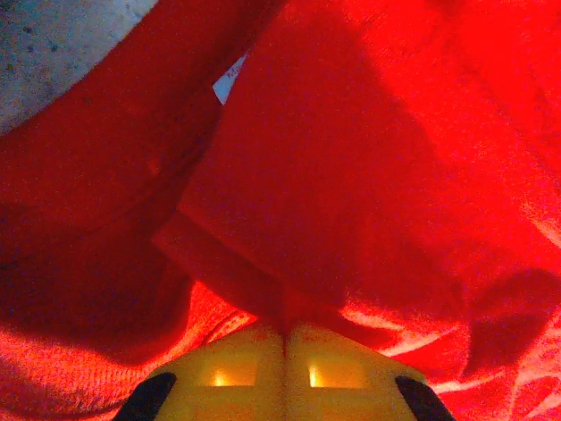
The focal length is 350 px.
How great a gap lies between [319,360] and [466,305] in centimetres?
7.4

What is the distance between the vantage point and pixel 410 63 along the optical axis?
93mm

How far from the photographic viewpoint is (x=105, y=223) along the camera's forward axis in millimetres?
88

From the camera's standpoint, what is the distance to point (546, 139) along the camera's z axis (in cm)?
10.6

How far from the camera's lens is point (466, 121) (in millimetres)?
102

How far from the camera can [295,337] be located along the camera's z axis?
7.8 centimetres

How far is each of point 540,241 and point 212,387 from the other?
116 mm

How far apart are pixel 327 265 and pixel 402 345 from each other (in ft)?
0.123

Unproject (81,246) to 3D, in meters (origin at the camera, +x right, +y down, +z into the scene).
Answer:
(-0.051, 0.009, 0.088)

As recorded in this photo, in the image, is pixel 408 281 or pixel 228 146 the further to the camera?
pixel 408 281

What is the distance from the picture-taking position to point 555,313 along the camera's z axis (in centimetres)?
12.2

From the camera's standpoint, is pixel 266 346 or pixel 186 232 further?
pixel 186 232

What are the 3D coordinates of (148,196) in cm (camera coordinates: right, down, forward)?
(-3.4, -0.4, 9.0)

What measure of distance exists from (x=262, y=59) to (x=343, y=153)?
33mm

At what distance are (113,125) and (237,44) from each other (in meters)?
0.035

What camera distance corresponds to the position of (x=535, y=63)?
0.098m

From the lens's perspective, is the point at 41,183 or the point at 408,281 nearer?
the point at 41,183

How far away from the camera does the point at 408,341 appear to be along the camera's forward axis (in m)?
0.111

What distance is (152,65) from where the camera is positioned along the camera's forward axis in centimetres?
8.0

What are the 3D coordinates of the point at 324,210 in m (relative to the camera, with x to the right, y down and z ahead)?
(0.013, 0.000, 0.102)

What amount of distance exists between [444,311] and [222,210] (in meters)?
0.080
